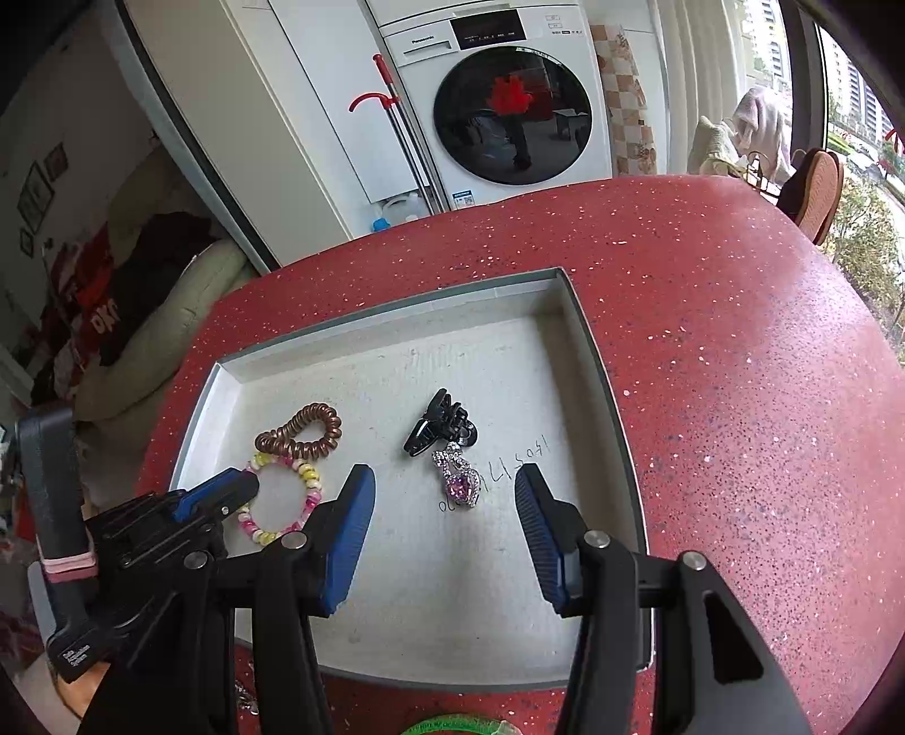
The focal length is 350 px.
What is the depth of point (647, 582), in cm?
6.3
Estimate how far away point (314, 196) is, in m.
0.78
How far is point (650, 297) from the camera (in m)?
0.20
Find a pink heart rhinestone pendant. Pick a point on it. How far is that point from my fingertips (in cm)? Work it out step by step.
Where the fingertips would meet: pixel (446, 482), depth ≈ 12.9 cm
Pink heart rhinestone pendant: pixel (460, 480), depth ≈ 16.5 cm
Ahead = object depth - fingertip depth = 16.5 - 12.9 = 3.6 cm
Right of the fingertips ≈ 0.7 cm
Down from the fingertips ≈ 0.9 cm
Total distance = sqrt(ahead^2 + right^2 + down^2) = sqrt(3.6^2 + 0.7^2 + 0.9^2) = 3.8 cm
